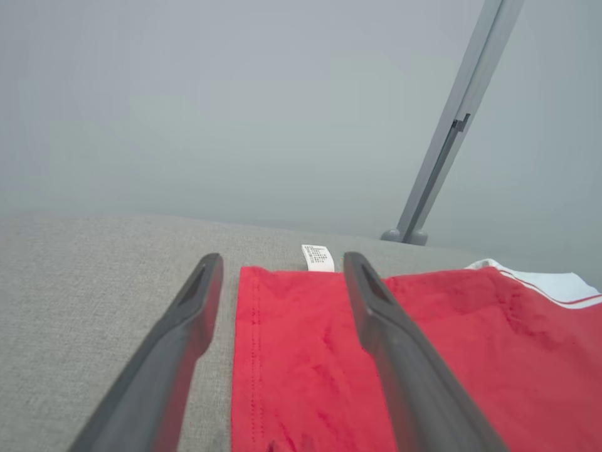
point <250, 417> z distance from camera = 16.7 cm
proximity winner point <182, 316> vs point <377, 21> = point <182, 316>
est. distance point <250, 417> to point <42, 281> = 20.6 cm
